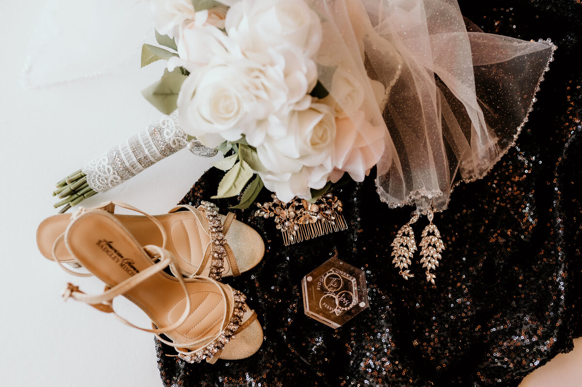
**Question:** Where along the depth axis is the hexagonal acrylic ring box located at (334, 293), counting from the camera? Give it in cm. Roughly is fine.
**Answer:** The camera is 47 centimeters from the hexagonal acrylic ring box located at (334, 293).

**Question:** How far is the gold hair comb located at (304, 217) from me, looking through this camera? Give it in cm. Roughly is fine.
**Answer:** 49 centimeters or so.

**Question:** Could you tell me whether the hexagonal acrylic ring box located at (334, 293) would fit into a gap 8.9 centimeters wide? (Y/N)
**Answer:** Y

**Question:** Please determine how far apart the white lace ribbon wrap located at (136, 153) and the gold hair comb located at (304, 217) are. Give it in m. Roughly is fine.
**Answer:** Roughly 0.19 meters in a straight line.

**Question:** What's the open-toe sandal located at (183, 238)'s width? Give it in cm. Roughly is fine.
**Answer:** Best guess: 7 centimeters.

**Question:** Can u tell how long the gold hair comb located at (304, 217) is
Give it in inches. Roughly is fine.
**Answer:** Probably 4 inches.

